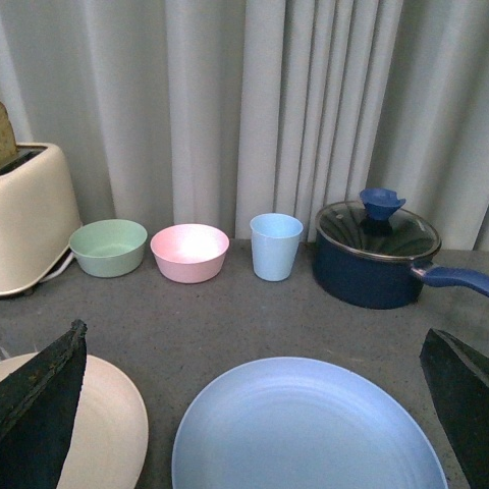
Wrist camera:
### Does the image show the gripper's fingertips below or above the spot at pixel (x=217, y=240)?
The gripper's fingertips appear below the spot at pixel (x=217, y=240) in the image.

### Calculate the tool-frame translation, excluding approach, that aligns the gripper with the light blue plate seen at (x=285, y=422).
Go 5.7 centimeters right and 26.9 centimeters down.

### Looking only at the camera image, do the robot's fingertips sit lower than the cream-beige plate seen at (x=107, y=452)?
No.

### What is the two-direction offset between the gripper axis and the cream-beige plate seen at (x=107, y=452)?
You'd move 10.5 centimeters left and 26.3 centimeters down.

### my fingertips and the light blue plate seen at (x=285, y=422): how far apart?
I'd put it at 32.8 centimeters.

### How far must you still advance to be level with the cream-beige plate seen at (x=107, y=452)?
14.1 centimeters more.

